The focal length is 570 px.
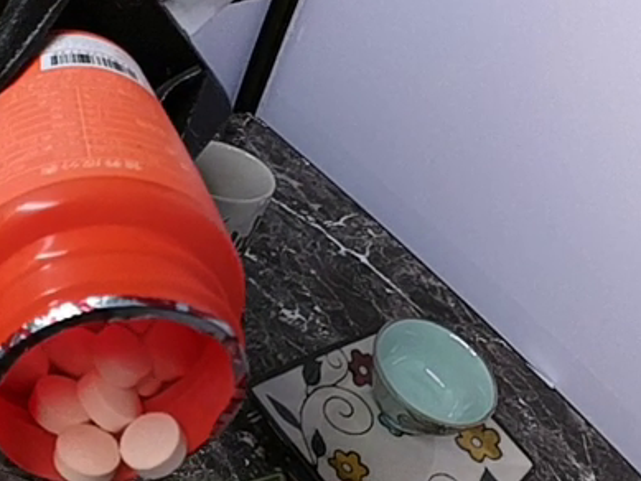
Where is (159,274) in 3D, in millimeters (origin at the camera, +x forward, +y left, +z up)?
(71, 21, -4)

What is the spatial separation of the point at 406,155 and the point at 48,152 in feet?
2.332

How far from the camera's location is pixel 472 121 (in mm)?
687

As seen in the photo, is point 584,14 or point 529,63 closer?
point 584,14

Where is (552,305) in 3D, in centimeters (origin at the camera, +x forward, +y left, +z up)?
(64.5, -28.3, -7.5)

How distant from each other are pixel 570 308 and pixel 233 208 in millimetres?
432

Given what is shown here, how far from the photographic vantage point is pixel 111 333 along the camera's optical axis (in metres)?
0.077

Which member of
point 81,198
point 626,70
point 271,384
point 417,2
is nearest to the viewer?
point 81,198

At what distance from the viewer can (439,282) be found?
713 millimetres

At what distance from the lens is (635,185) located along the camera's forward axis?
557 millimetres

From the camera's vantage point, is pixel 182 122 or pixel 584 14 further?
pixel 584 14

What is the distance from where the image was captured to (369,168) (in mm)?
809

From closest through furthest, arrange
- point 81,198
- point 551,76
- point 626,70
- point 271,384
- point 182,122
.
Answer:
point 81,198
point 182,122
point 271,384
point 626,70
point 551,76

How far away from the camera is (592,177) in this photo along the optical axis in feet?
1.944

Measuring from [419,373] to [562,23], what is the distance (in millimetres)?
432

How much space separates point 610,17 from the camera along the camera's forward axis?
546 millimetres

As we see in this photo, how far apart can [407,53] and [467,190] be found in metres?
0.205

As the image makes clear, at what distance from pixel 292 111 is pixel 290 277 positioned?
38.5cm

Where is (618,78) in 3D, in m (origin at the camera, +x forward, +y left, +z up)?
(0.553, -0.328, 0.188)

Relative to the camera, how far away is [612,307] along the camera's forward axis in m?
0.592

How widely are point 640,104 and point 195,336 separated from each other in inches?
24.11

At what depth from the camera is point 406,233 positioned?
0.782m

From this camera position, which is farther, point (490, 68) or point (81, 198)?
point (490, 68)
